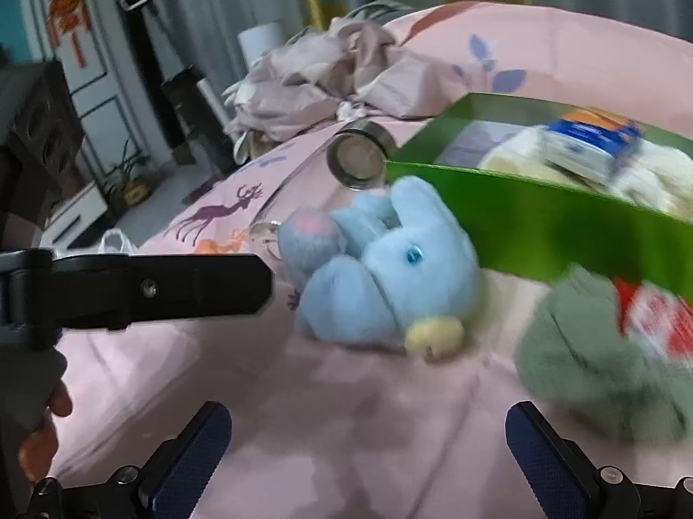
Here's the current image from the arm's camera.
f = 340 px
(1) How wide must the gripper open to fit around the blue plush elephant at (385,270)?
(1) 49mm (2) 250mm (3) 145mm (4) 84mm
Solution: (4)
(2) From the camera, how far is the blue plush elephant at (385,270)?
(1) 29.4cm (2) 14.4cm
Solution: (2)
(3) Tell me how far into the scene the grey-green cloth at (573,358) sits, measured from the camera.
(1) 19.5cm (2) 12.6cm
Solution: (2)
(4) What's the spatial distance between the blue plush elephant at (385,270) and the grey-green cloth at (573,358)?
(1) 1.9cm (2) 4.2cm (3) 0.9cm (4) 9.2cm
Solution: (4)
